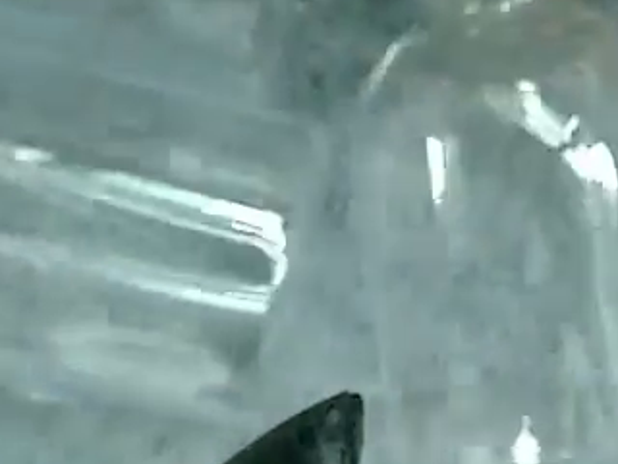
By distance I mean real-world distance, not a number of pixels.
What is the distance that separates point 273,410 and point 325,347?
14 mm

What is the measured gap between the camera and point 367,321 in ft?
0.47

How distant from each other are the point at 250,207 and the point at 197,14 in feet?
0.10

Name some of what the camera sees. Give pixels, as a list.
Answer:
- open bottle (503, 205)

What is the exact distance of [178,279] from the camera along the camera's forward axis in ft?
0.47

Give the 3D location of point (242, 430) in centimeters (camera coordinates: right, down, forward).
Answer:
(-1.1, 3.3, 14.9)

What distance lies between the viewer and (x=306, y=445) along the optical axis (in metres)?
0.11

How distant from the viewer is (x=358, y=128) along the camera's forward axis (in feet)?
0.45

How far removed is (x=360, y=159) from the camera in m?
0.14

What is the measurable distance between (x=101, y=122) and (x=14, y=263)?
0.088 feet

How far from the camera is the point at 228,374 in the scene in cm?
14.7

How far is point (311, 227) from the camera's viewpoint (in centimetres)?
14.0

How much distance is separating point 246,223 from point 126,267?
0.067 ft

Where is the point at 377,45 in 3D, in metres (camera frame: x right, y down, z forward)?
(0.010, -0.028, 0.133)

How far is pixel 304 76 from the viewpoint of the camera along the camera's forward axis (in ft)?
0.44
